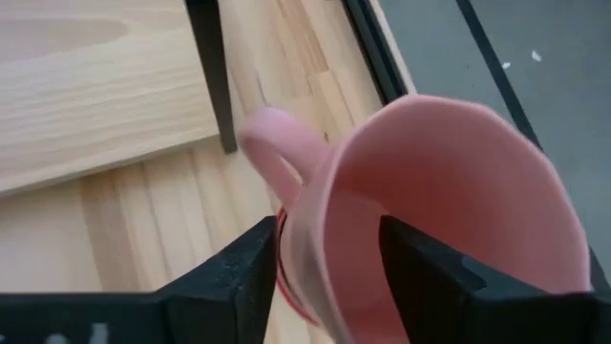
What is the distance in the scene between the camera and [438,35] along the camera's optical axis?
1.413 metres

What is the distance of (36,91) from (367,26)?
29.0 cm

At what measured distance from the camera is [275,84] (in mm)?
296

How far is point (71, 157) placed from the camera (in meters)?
0.217

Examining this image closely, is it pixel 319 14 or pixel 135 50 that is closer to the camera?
pixel 135 50

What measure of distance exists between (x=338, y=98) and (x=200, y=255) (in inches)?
7.48

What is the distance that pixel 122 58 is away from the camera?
0.786 ft

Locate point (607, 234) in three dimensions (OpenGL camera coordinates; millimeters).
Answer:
(1275, -252, -1283)

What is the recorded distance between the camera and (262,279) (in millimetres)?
79

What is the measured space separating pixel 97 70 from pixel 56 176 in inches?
3.35

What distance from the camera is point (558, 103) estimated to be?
1.415 metres

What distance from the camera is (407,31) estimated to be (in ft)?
4.571

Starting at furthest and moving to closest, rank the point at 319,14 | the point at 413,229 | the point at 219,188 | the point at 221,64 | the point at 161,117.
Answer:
1. the point at 319,14
2. the point at 219,188
3. the point at 161,117
4. the point at 221,64
5. the point at 413,229

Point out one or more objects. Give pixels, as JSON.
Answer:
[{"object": "handle", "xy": [272, 143]}]

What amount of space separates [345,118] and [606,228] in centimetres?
161.2

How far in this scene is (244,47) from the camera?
0.298 m

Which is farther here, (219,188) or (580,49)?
(580,49)

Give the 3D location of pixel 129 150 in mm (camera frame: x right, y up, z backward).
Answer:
(-126, 17, -221)
